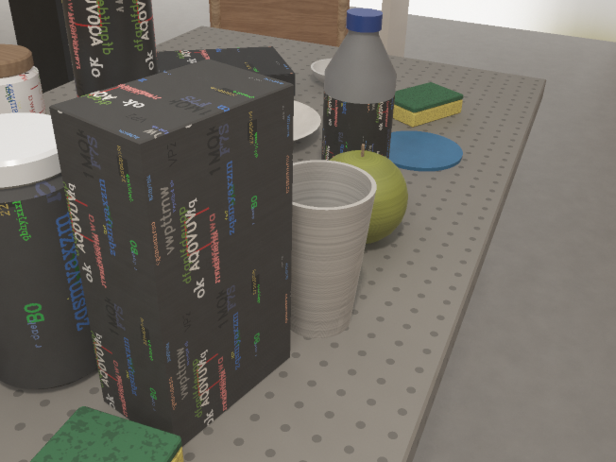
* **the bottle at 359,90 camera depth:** 55 centimetres.
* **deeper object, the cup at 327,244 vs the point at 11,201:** The cup at 327,244.
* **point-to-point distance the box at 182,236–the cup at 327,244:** 12 centimetres.
